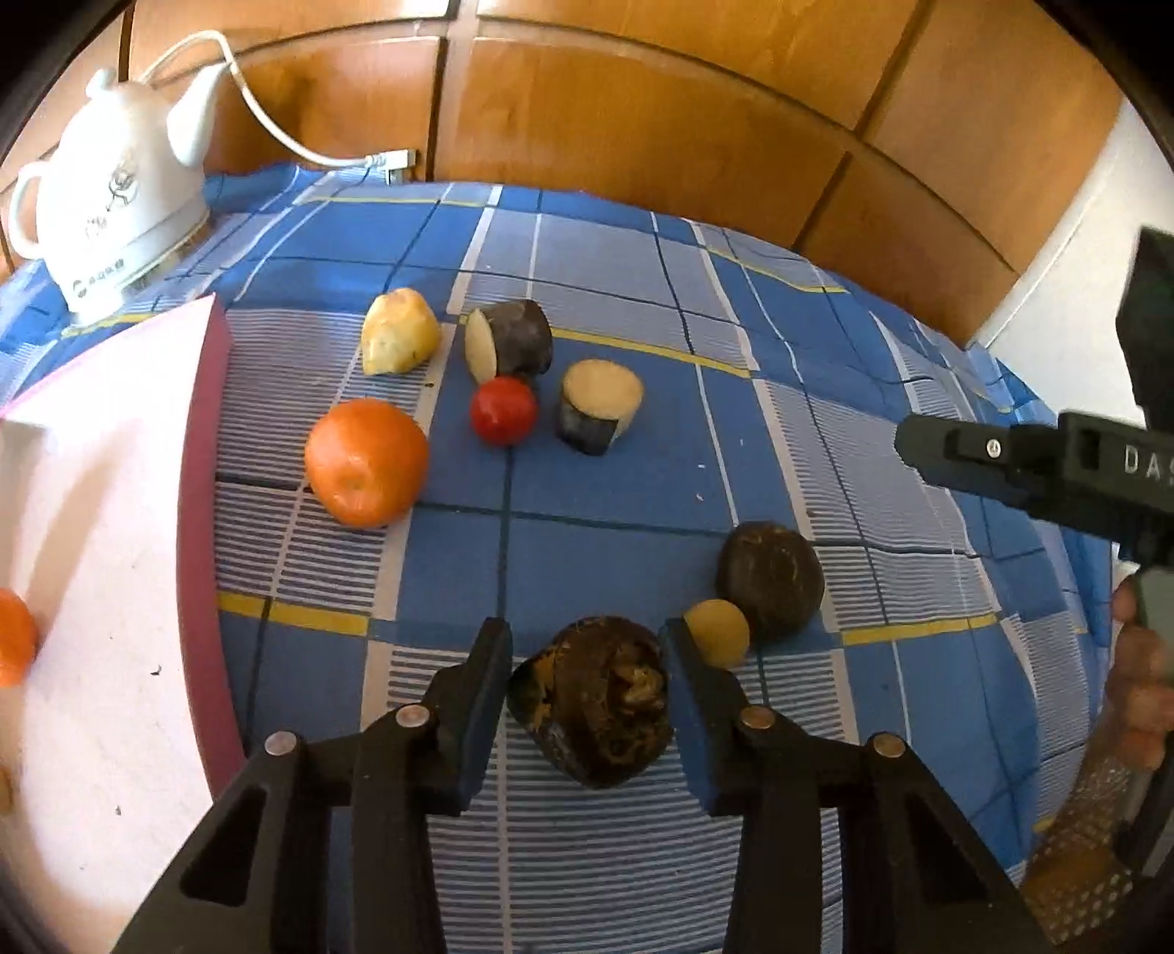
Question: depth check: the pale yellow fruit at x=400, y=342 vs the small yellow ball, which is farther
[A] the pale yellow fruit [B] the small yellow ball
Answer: A

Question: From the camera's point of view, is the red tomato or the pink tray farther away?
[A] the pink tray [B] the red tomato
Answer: B

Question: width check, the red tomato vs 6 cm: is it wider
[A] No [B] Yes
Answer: A

